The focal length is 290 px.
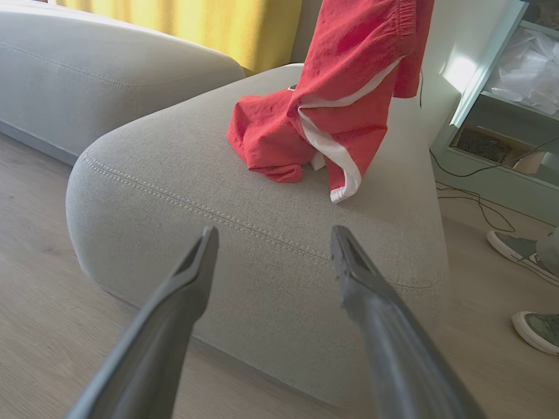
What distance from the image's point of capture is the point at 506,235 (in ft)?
3.32

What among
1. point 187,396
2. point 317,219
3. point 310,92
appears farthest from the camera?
point 187,396

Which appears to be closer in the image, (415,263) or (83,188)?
(415,263)

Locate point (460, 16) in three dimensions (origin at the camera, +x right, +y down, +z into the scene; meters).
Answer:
(0.759, -0.811, 1.139)

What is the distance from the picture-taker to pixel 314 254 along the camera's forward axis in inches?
12.77

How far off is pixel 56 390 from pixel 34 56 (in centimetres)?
74.2

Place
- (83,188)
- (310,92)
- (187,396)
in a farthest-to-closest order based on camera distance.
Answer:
(187,396) → (83,188) → (310,92)

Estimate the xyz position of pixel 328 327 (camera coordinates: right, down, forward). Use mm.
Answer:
(56, 135, 329)

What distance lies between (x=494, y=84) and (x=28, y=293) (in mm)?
1612

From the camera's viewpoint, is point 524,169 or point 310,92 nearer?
point 310,92

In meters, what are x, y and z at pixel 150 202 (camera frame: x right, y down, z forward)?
(-0.163, -0.009, 0.363)

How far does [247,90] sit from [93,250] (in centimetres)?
43.6

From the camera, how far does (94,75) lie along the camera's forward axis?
636 mm

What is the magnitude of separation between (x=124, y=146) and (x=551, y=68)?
142.5 cm

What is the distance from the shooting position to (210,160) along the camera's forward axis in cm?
38.9

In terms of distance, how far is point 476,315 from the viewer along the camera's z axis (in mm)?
746

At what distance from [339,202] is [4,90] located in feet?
3.11

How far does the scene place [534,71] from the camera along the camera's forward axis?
1.02 metres

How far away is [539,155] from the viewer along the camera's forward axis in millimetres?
1186

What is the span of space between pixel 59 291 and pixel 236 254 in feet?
1.56

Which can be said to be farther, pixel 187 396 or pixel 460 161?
pixel 460 161

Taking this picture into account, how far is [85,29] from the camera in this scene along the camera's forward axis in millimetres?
781

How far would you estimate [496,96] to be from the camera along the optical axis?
1.11m
